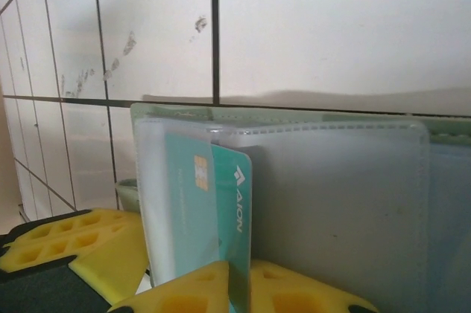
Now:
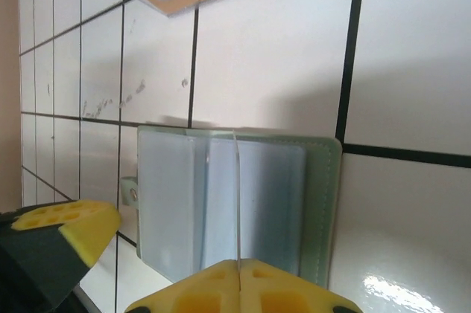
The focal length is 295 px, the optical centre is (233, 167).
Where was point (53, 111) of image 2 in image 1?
[31, 93]
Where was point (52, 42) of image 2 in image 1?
[15, 2]
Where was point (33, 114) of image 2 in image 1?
[14, 98]
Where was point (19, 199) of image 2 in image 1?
[17, 196]
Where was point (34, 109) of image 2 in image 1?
[14, 91]
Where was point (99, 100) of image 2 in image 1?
[78, 73]
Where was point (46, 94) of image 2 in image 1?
[21, 71]
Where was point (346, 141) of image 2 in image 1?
out of view
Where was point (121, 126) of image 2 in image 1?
[109, 107]
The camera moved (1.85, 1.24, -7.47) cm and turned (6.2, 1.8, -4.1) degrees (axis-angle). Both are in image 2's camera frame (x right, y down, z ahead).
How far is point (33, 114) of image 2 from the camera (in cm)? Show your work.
Match in image 1: (14, 98)
Lens distortion: small
With the camera's turn undone = (14, 98) rotated by (-6.2, -1.8, 4.1) degrees = (9, 114)
Disparity in x = 9 - 33 = -24 px
Pixels from centre = 9 - 233 = -224 px
Depth = (focal length * move right - pixels from centre * move ahead) / disparity = (295 * 1.85 - (-224) * (-7.47)) / (-24) = (545.75 - 1673.28) / (-24) = -1127.53 / (-24) = 47.0 cm
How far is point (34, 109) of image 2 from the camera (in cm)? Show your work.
Match in image 1: (14, 91)
Lens distortion: small
With the camera's turn undone = (14, 91) rotated by (-6.2, -1.8, 4.1) degrees = (10, 107)
Disparity in x = 10 - 34 = -24 px
Pixels from centre = 10 - 233 = -223 px
Depth = (focal length * move right - pixels from centre * move ahead) / disparity = (295 * 1.85 - (-223) * (-7.47)) / (-24) = (545.75 - 1665.81) / (-24) = -1120.06 / (-24) = 46.7 cm
